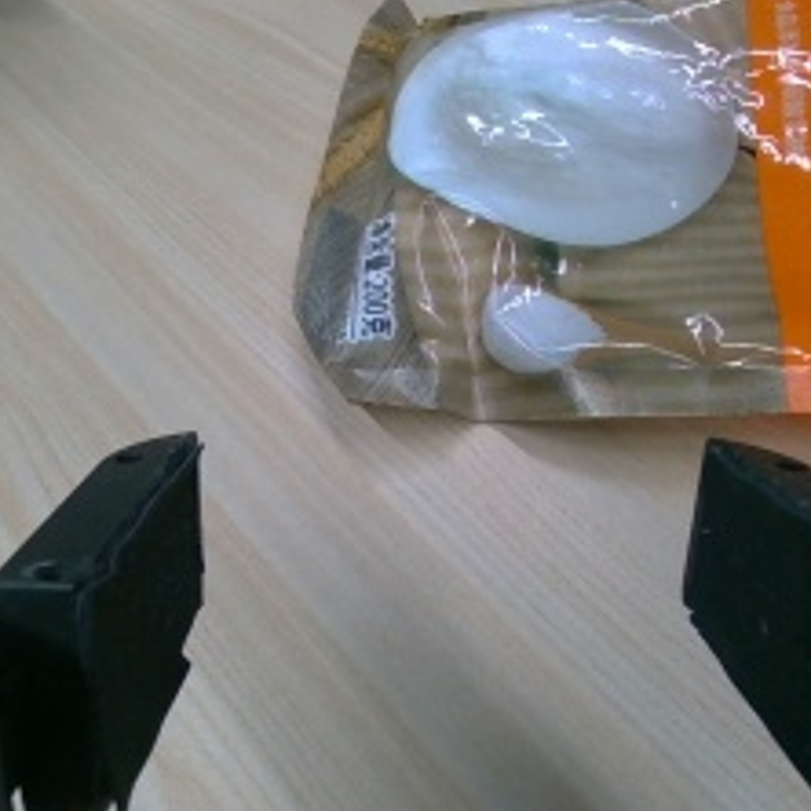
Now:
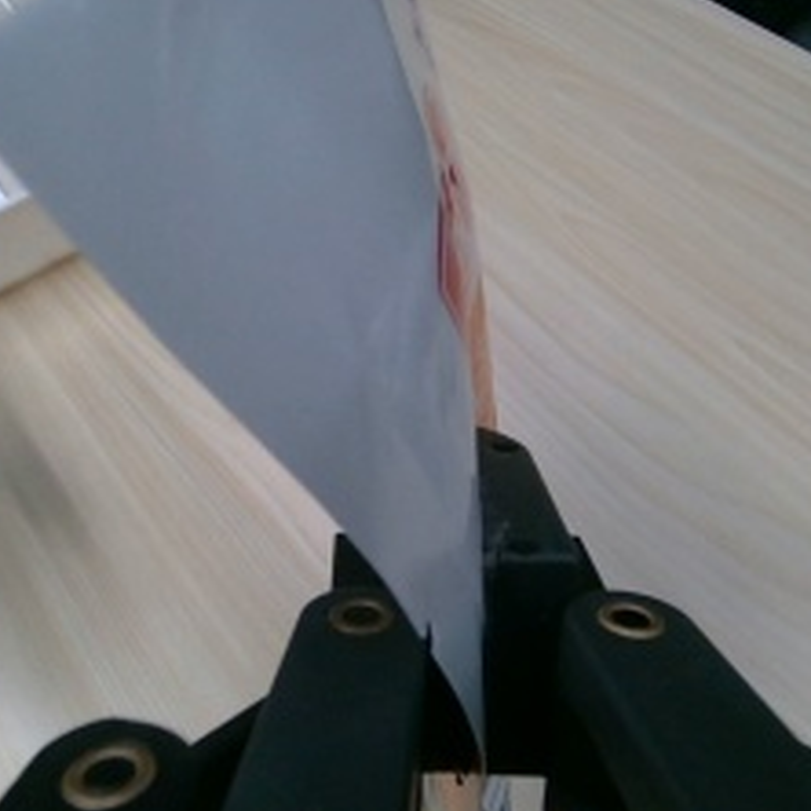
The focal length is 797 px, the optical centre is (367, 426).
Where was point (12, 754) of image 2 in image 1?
out of view
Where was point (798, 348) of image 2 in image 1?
out of view
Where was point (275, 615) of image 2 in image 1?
[300, 115]
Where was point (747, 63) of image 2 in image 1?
out of view
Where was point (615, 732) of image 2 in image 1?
on the gripper
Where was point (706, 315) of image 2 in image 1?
out of view
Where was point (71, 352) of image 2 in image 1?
out of view
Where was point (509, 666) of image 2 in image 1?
out of view
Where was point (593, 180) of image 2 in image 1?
out of view
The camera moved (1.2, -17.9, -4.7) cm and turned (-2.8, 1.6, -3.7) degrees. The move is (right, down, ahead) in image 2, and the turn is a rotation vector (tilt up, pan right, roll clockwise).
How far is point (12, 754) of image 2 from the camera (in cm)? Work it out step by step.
Match in image 1: out of view, so can't triangulate
Depth by eye: about 27.3 cm
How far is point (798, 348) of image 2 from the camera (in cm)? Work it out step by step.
Match in image 1: out of view, so can't triangulate
Depth by eye: about 32.4 cm
